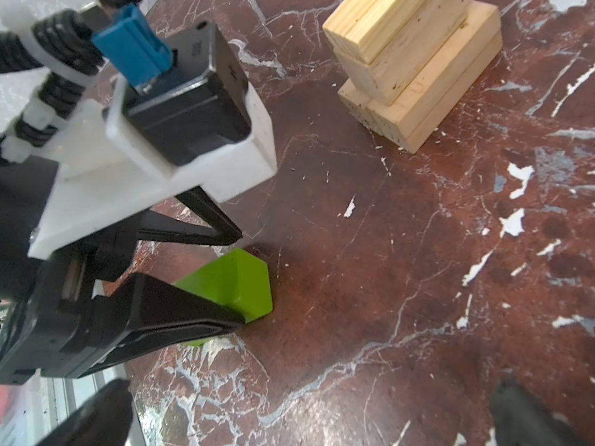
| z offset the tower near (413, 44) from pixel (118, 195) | 4 centimetres |
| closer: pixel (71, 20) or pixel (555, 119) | pixel (71, 20) |
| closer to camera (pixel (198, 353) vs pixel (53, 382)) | pixel (198, 353) |
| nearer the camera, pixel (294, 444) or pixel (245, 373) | pixel (294, 444) |
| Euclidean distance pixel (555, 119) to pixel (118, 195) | 19 centimetres |
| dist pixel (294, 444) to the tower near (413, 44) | 19 centimetres |
